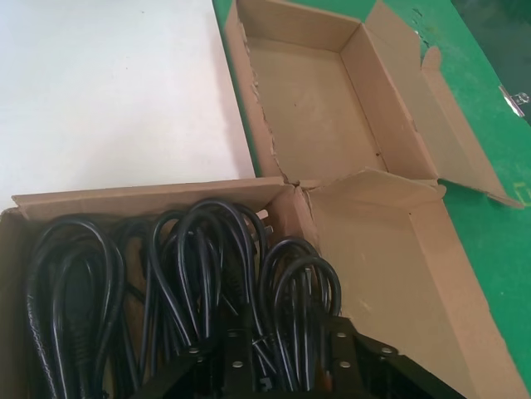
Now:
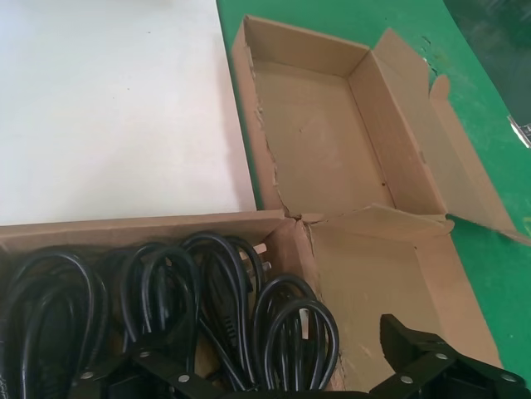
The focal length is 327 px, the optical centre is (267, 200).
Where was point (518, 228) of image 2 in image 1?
[508, 192]
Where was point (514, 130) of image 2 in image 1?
[506, 100]
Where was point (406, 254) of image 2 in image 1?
[400, 219]
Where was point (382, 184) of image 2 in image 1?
[376, 154]
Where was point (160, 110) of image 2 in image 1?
[159, 89]
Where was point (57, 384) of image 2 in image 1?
[84, 336]
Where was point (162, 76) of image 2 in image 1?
[158, 55]
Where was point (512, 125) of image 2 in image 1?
[504, 94]
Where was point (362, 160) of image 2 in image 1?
[357, 132]
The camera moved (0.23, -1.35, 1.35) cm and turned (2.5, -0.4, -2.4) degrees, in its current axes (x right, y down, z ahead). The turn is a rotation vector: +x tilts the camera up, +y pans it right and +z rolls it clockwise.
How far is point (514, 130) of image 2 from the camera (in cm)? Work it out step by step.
In image 1: (506, 100)
Lens distortion: small
Without the rotation = (506, 100) rotated by (-2.5, 0.4, 2.4) degrees = (510, 125)
Shift in y = 125 − 130 = -5 px, too small to triangulate
Estimated depth ≈ 57.6 cm
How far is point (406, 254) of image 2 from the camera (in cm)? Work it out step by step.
In image 1: (400, 219)
Lens distortion: small
Without the rotation = (400, 219) rotated by (-2.5, 0.4, 2.4) degrees = (402, 239)
Shift in y = 239 − 254 = -15 px
Pixels from centre = 239 − 200 = 39 px
Depth = (focal length × move down − pixels from centre × move ahead) ÷ shift = (327 × (-1.35) − 39 × 1.35) ÷ (-15) = (-441.45 − 52.65) ÷ (-15) = -494.1 ÷ (-15) = 32.9 cm
